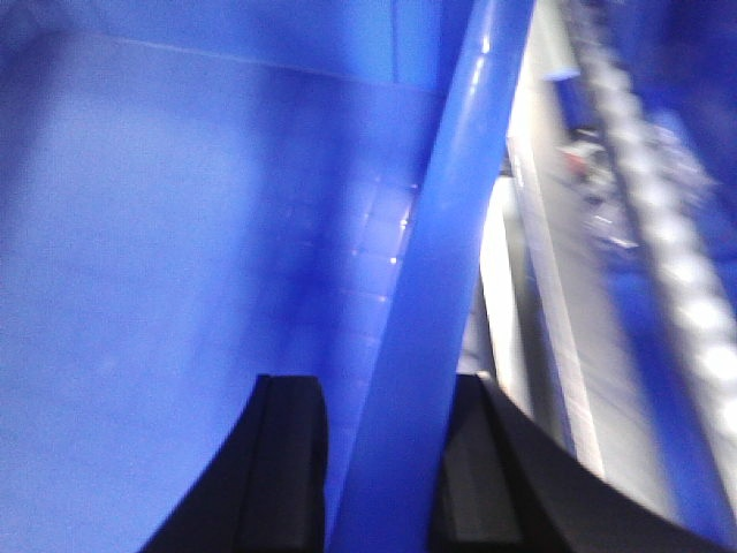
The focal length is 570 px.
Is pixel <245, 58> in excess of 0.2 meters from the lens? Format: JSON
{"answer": true}
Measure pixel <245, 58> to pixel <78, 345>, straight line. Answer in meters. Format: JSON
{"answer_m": 0.188}
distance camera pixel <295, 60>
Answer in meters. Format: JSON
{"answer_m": 0.338}
